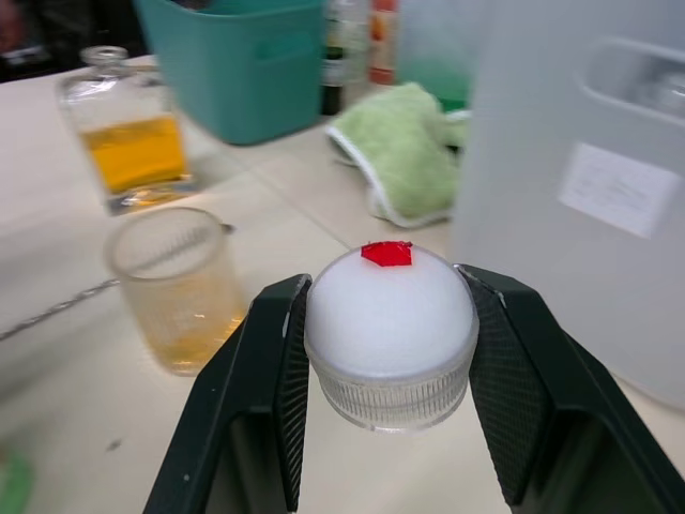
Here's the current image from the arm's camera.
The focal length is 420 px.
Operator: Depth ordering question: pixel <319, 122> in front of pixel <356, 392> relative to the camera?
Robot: No.
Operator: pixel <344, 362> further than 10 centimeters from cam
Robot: No.
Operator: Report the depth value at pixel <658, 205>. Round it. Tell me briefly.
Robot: About 21 centimeters from the camera.
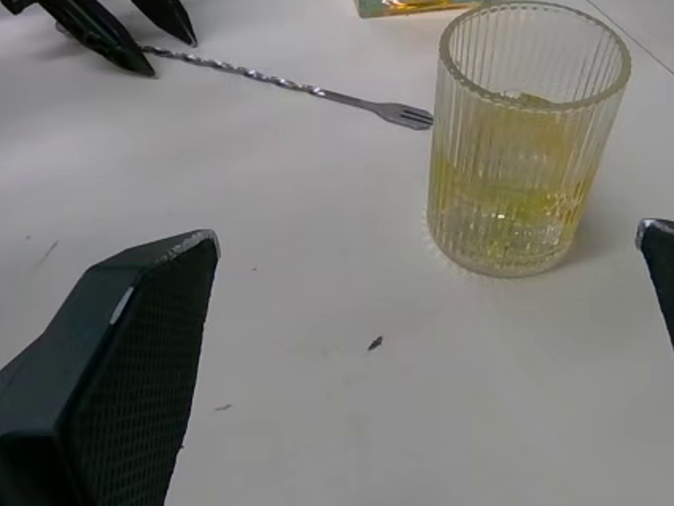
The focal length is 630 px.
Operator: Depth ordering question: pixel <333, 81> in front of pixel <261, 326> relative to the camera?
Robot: No.
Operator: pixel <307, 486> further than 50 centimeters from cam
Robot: No.
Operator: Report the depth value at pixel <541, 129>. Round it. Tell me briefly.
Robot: About 20 centimeters from the camera.
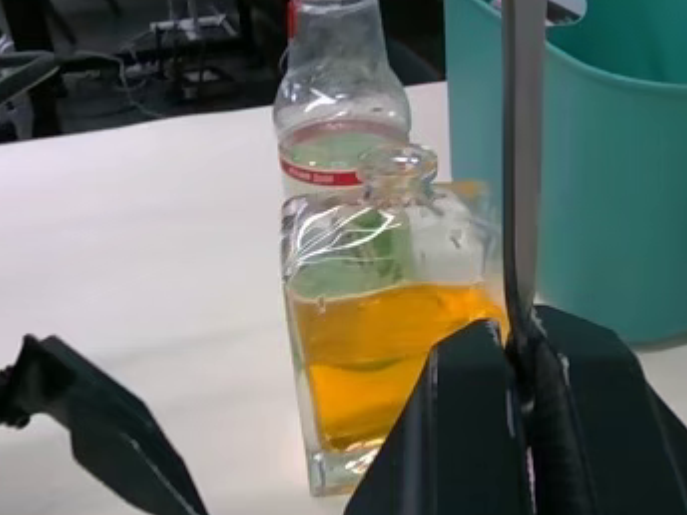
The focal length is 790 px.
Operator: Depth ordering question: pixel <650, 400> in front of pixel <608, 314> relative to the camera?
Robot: Yes.
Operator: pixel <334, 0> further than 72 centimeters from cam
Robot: No.
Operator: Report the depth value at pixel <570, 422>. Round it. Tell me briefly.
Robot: About 7 centimeters from the camera.
